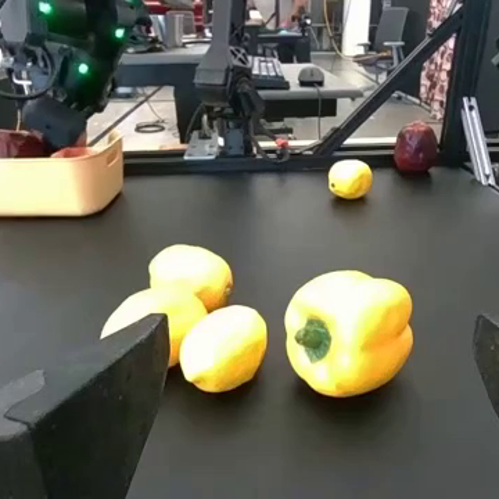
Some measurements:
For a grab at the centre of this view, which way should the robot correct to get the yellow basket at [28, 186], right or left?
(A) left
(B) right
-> (A) left
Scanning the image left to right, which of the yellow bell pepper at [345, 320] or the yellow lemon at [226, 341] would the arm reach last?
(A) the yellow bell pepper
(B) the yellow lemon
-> (A) the yellow bell pepper
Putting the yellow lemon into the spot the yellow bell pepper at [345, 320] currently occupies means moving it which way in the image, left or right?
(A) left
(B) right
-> (B) right
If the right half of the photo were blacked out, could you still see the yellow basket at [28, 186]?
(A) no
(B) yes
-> (B) yes
